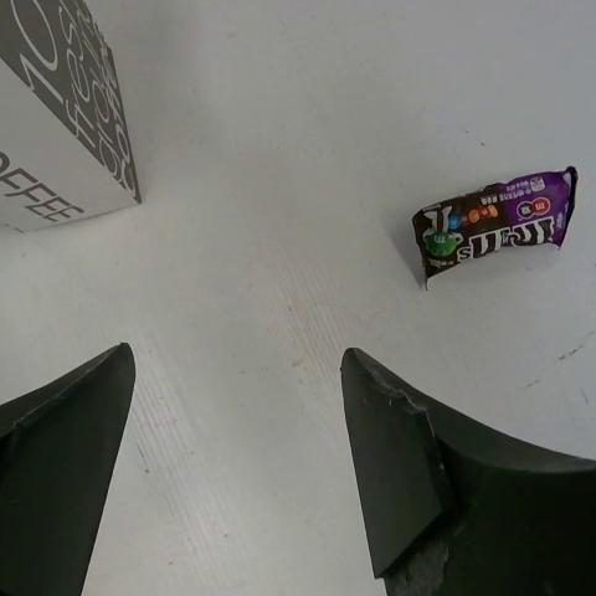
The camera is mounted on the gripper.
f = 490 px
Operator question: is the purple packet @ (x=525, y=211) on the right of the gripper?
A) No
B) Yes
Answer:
B)
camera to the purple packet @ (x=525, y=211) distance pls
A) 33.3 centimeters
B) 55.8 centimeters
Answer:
A)
